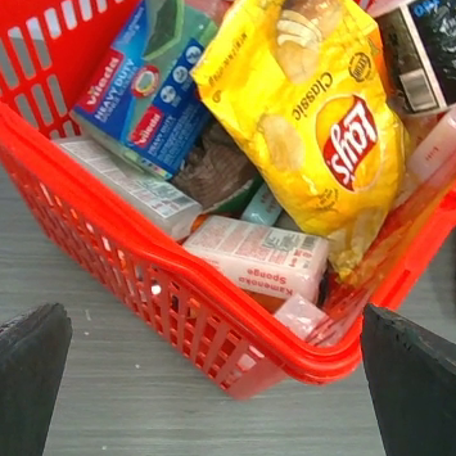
Measured left/right from the fingertips, the yellow crisp bag located at x=288, y=75 sits 0.06 m right.
Ignoring sideways offset, the yellow crisp bag located at x=288, y=75 is ahead of the fingertips along the approach axis by 0.28 m.
